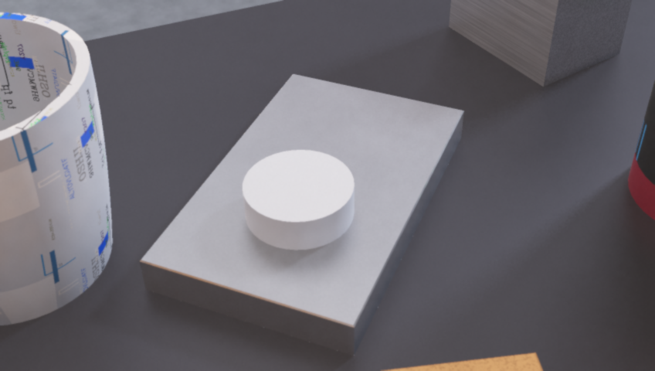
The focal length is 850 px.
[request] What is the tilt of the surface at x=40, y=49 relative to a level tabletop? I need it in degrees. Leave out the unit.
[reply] 89
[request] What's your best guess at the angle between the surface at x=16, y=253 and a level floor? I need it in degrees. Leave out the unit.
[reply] 85
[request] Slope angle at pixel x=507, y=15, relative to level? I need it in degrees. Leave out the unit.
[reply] 90
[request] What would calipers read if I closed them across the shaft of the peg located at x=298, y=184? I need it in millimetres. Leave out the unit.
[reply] 42
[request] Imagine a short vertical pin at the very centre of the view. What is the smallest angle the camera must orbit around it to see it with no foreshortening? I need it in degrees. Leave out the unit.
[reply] 40
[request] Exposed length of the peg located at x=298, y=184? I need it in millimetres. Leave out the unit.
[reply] 14
